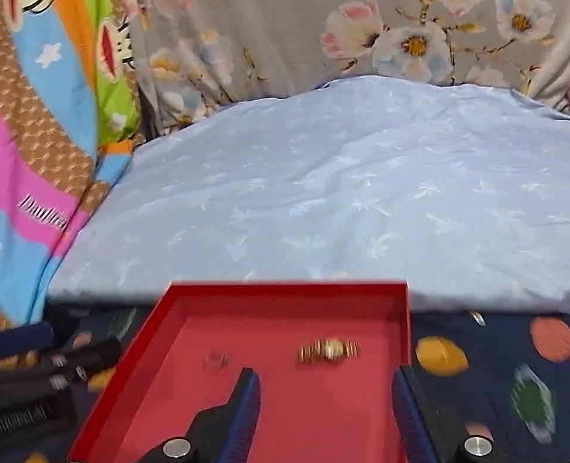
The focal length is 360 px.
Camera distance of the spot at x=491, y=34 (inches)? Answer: Looks like 30.0 inches.
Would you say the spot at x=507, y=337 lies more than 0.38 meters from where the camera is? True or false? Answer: False
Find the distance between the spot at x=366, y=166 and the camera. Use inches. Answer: Close to 22.7 inches.
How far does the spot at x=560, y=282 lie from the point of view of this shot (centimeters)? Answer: 28.1 centimeters, roughly.
